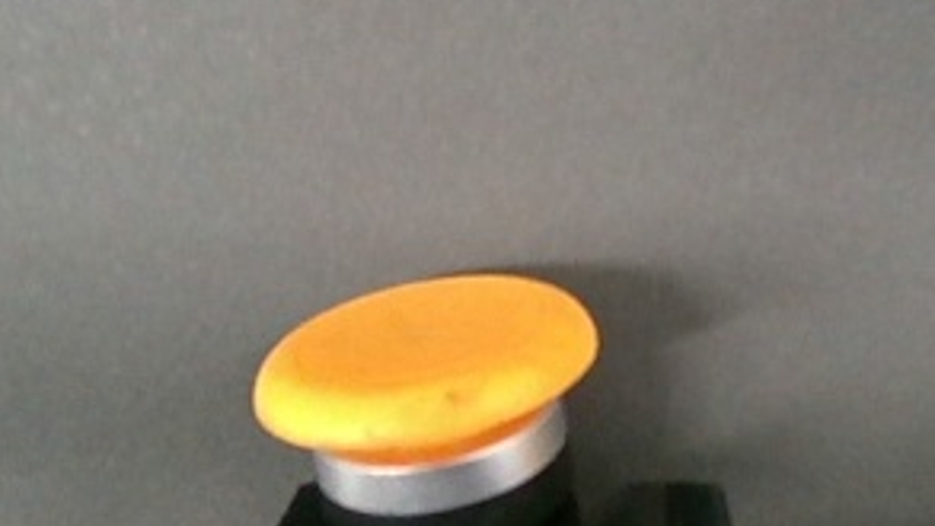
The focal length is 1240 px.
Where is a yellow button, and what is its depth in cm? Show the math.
Position in the image: (422, 371)
Edges: (257, 414), (594, 330)
Apparent size = √((594 − 257)² + (414 − 330)²) = 347 px
Physical size ≈ 4.0 cm
Depth = focal length × physical size ÷ apparent size = 1240 × 4.0 ÷ 347 = 14.3 cm
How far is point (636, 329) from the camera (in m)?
0.160
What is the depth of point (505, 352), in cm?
14.1
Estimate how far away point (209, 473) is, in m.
0.168
